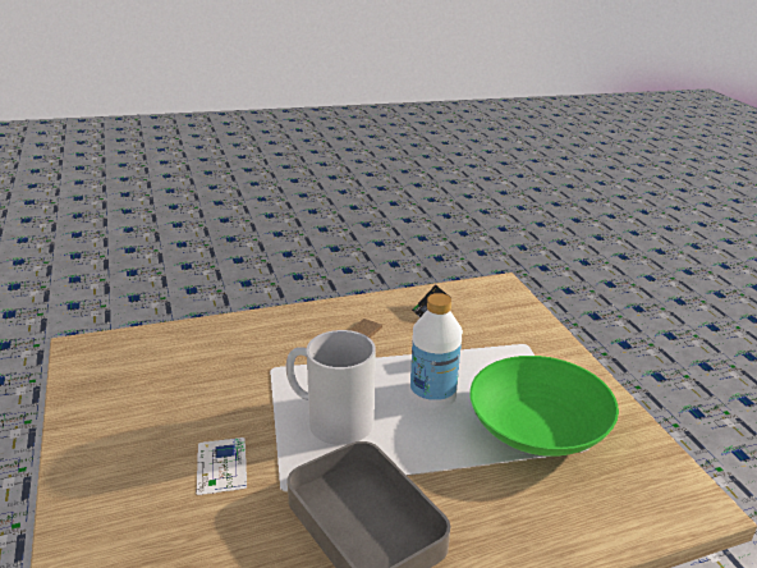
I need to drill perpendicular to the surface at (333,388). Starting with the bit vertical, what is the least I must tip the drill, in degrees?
90°.
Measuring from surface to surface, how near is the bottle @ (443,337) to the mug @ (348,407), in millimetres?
61 millimeters.
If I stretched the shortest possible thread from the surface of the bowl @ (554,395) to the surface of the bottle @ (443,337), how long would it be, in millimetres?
24 millimeters.
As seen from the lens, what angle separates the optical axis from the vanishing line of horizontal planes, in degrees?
29°.
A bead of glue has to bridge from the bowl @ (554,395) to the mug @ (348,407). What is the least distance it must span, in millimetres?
119 millimeters.
